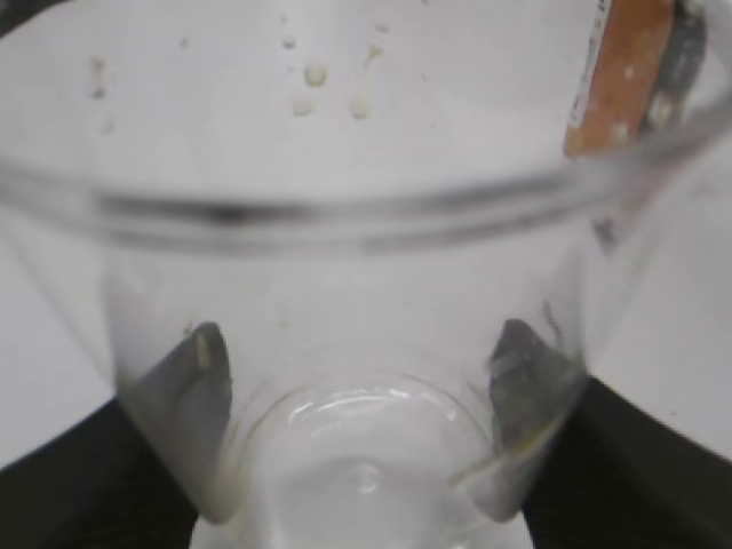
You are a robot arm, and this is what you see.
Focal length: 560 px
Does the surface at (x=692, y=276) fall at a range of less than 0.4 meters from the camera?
yes

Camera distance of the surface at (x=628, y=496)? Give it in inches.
2.7

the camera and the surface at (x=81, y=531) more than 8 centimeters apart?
no

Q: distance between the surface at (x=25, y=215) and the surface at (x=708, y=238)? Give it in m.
0.255

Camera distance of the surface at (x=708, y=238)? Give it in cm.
21.5

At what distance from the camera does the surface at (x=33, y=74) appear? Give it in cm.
26.3

